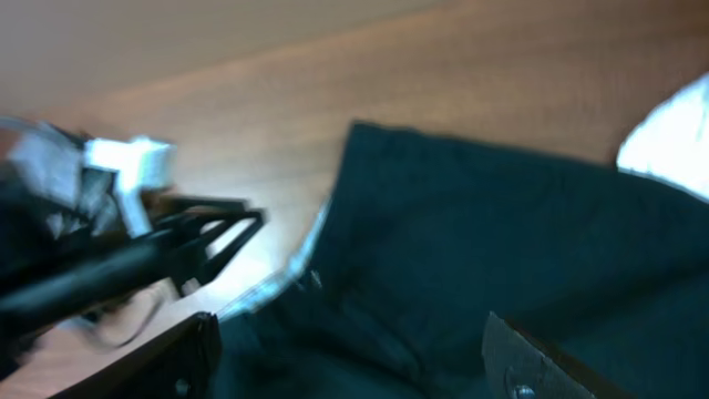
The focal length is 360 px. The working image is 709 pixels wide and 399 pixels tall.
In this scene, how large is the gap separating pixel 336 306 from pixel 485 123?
0.282 metres

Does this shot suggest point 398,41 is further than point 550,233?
Yes

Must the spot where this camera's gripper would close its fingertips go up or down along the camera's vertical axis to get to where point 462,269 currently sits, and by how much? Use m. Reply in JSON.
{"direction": "down", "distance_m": 0.043}

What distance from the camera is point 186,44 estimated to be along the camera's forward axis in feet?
1.825

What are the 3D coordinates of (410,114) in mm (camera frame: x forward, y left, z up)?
(467, -77, 108)

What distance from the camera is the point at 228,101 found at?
573mm

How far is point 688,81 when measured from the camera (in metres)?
0.379

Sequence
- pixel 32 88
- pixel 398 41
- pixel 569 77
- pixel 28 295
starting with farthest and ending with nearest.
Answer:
1. pixel 32 88
2. pixel 398 41
3. pixel 569 77
4. pixel 28 295

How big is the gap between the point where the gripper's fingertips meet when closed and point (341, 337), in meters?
0.337

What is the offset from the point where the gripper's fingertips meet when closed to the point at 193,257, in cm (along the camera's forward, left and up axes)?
(19.7, 12.8, -1.4)

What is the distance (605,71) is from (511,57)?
10.4cm

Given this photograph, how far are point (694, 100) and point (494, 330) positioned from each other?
16.99 inches

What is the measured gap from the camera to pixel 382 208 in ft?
1.435

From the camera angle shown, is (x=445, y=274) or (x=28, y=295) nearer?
(x=28, y=295)

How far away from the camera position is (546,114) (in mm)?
414

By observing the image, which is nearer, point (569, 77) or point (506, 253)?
point (506, 253)

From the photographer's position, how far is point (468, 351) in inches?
14.33

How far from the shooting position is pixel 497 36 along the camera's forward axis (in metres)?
0.463

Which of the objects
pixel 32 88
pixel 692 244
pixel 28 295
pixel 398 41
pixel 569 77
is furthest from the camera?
pixel 32 88

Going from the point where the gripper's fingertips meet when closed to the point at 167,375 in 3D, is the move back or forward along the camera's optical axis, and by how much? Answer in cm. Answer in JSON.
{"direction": "back", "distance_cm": 2.5}

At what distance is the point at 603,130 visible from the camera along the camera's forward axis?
1.280ft

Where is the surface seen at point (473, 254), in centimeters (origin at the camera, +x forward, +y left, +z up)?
(39.0, -13.3, -6.1)

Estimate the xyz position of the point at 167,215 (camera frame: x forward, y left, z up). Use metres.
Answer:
(0.302, 0.155, -0.015)

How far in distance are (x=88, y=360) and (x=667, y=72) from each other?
2.674ft

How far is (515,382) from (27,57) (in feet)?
2.605

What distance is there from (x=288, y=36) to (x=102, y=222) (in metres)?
0.383

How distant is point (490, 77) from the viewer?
0.449m
